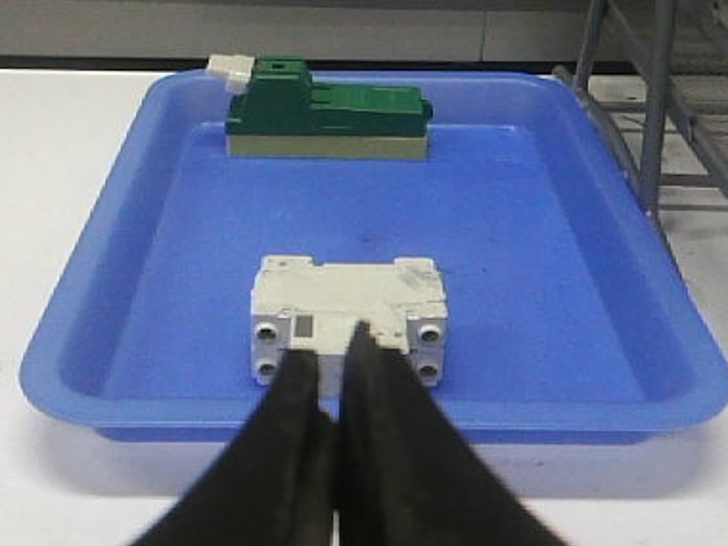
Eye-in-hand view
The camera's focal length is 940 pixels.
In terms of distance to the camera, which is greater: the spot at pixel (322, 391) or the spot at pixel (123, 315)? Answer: the spot at pixel (123, 315)
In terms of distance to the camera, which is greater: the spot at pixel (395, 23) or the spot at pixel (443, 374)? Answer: the spot at pixel (395, 23)
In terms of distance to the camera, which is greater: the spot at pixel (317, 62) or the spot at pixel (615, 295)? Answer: the spot at pixel (317, 62)
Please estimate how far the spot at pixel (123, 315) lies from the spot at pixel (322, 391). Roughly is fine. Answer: 111 mm
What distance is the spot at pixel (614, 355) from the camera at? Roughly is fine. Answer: 400 mm
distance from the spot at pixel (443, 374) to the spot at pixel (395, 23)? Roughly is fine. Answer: 344 mm
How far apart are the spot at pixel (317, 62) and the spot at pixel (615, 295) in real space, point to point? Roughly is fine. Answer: 334 mm
